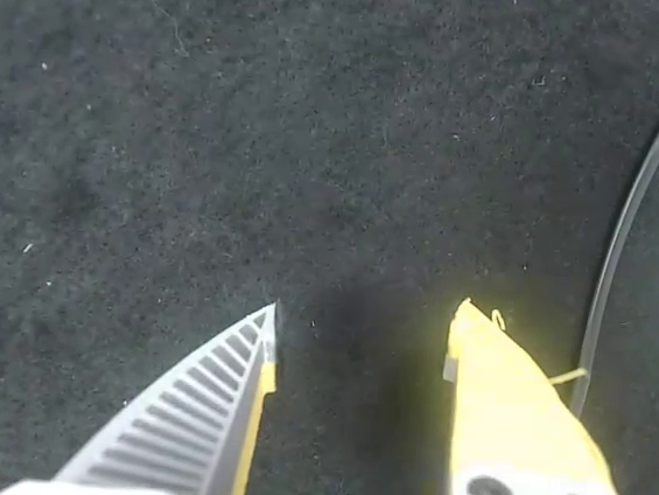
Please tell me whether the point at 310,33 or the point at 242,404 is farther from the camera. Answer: the point at 310,33
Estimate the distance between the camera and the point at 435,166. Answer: 5.7 inches
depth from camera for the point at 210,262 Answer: 5.6 inches
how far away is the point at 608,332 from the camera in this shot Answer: 6.3 inches
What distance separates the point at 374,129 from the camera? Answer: 5.6 inches
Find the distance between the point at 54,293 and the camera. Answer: 5.5 inches
